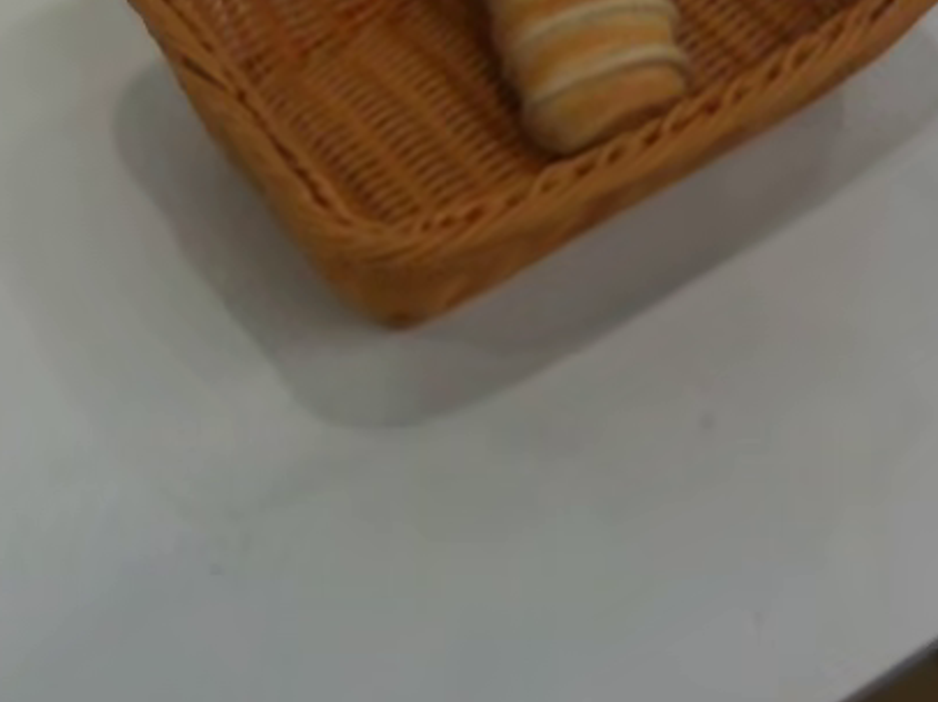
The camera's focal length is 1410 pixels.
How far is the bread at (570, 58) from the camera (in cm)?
49.7
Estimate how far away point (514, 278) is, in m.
0.533
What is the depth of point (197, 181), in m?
0.560
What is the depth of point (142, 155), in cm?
56.7
